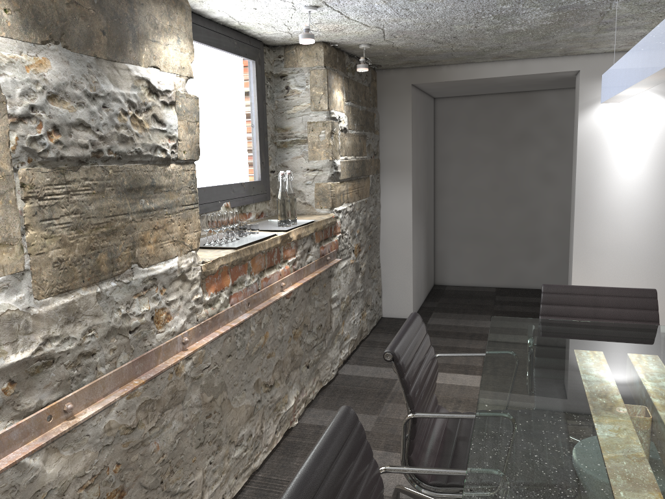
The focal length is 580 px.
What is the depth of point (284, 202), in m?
3.102
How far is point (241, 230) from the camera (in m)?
2.753
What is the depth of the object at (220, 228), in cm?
258.0
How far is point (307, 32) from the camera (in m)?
2.712
